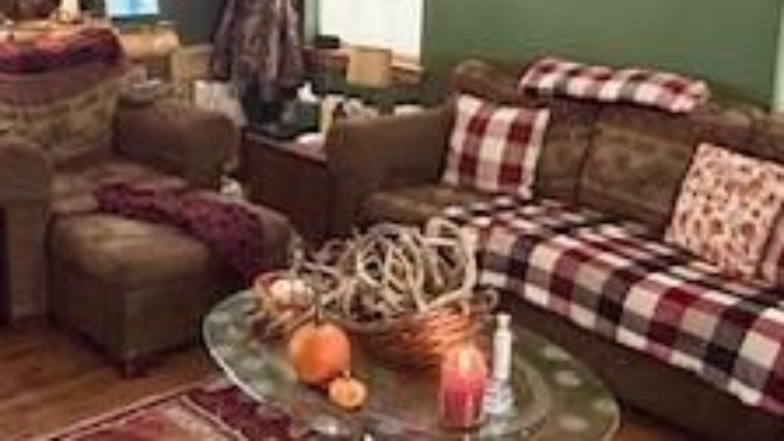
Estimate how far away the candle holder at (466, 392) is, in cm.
182.0
